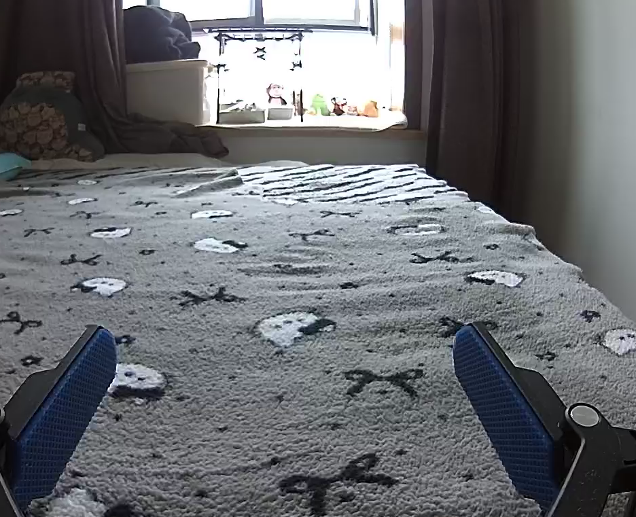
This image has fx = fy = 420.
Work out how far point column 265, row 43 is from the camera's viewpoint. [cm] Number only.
215.6
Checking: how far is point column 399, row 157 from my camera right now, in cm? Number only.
185.8
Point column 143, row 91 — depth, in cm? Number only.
168.3
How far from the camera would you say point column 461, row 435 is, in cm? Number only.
33.8
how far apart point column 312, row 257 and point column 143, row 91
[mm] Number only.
1457
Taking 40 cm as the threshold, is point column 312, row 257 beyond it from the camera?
Yep
